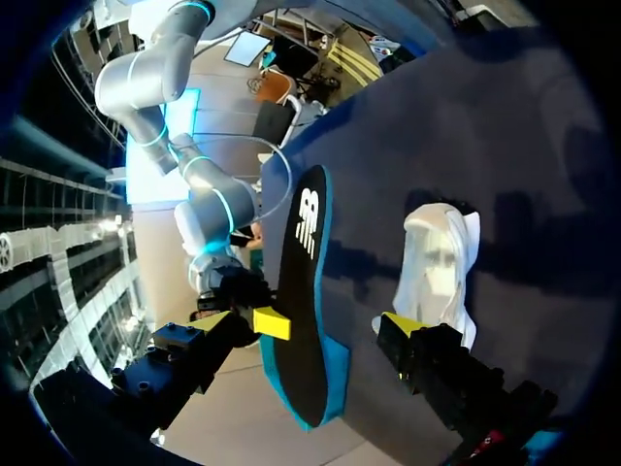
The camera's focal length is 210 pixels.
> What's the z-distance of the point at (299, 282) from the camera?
0.164m
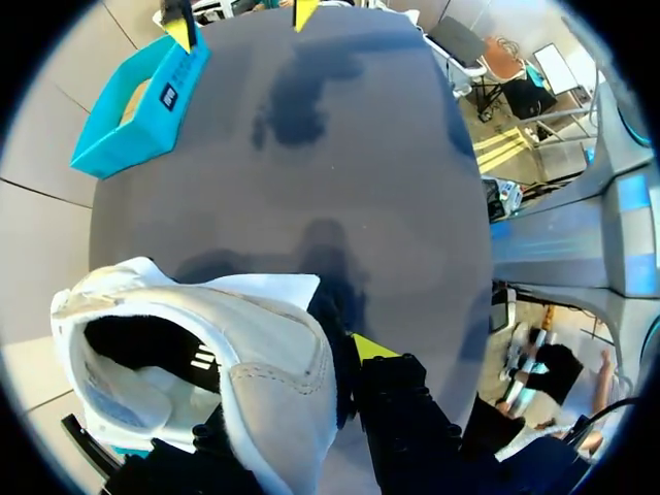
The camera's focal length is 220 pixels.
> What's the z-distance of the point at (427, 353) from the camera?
0.333m
